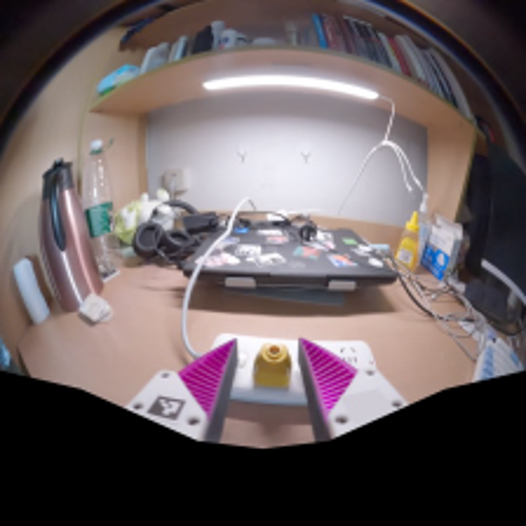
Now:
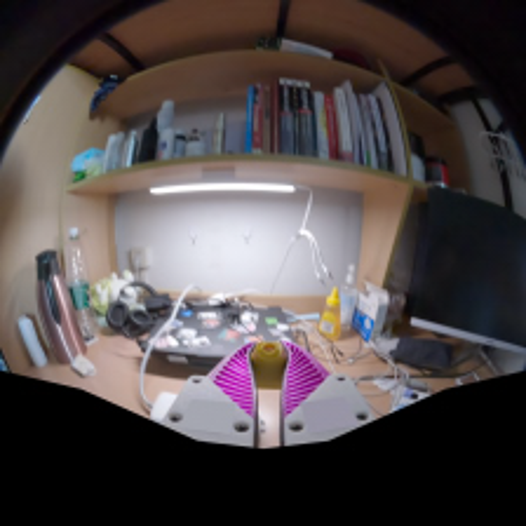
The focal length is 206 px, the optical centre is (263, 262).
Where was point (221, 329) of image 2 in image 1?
[294, 246]
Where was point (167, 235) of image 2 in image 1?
[211, 153]
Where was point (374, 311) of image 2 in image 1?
[449, 245]
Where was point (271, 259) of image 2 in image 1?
[332, 182]
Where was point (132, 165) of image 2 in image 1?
[182, 58]
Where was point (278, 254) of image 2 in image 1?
[340, 177]
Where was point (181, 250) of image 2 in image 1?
[228, 168]
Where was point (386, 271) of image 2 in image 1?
[458, 205]
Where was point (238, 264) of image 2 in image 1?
[295, 185]
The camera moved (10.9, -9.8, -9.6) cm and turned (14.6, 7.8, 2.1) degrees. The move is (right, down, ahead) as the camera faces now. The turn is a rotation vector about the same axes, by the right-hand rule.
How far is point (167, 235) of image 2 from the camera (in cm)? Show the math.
Same point in image 1: (211, 153)
Lens distortion: too large to triangulate
Estimated depth ≈ 79.2 cm
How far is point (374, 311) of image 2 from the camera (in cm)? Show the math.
Same point in image 1: (449, 245)
Lens distortion: too large to triangulate
Estimated depth ≈ 51.1 cm
